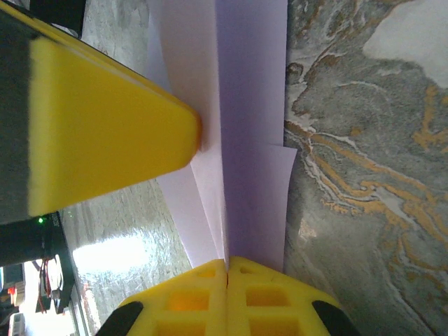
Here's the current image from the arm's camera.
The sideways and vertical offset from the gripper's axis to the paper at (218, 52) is zero centimetres to the left and seven centimetres up.
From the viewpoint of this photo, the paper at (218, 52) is ten centimetres away.
